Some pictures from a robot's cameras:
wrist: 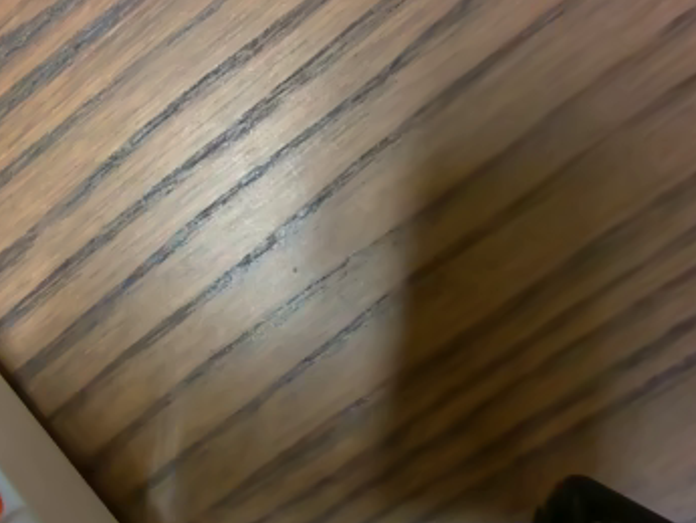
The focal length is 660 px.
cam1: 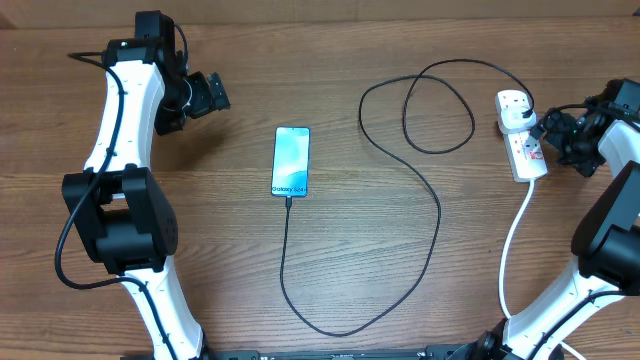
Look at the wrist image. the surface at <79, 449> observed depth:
0.11 metres
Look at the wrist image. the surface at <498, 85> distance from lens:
0.11 metres
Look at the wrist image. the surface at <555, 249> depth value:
0.11 metres
